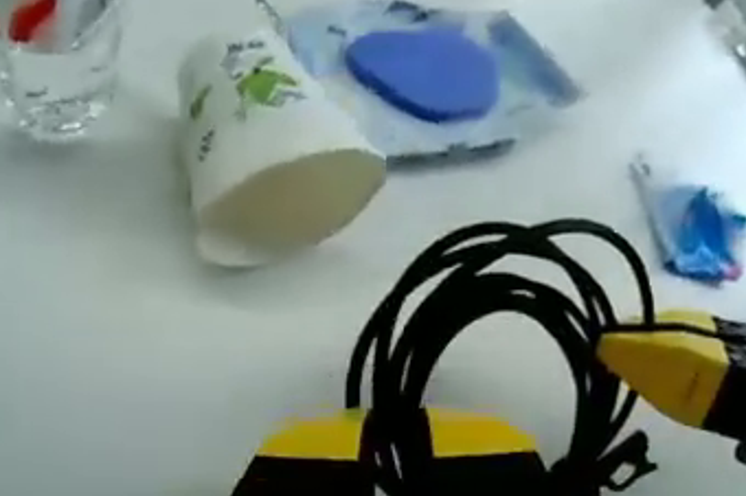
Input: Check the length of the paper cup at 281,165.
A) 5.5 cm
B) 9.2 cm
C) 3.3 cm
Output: B
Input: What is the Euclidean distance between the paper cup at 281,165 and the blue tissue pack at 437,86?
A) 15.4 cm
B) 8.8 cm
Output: A
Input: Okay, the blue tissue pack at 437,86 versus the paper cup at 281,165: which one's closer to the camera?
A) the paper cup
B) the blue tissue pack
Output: A
